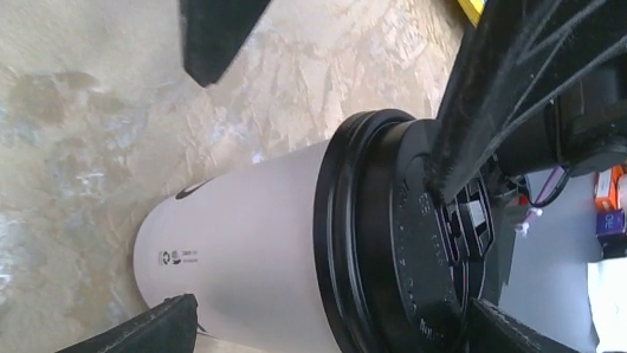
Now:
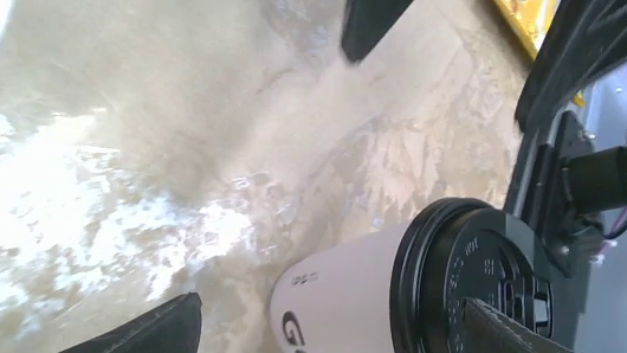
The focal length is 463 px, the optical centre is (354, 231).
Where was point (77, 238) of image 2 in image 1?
out of view
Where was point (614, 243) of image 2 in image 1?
[540, 212]
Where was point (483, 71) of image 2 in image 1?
[402, 7]
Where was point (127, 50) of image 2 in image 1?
out of view
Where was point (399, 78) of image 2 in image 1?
out of view
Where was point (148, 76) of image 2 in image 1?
out of view
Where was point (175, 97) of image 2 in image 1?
out of view
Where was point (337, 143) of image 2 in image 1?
hidden
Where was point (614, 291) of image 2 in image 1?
[539, 263]
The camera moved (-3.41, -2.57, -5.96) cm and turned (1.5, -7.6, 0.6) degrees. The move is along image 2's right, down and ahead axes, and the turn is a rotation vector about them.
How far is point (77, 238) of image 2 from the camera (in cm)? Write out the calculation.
Same point in image 1: out of view, so can't triangulate
Depth ≈ 19.4 cm
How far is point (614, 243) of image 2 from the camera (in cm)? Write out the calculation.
Same point in image 1: (540, 212)
Lens distortion: small
Corrected for the turn = (540, 212) rotated by (-1.5, 7.6, -0.6) degrees = (615, 221)
Shift in y = 221 − 243 = -22 px
Pixels from centre = 221 − 231 = -10 px
Depth = (focal length × move down − pixels from centre × move ahead) ÷ shift = (463 × (-2.57) − (-10) × (-5.96)) ÷ (-22) = (-1189.91 − 59.6) ÷ (-22) = -1249.51 ÷ (-22) = 56.8 cm
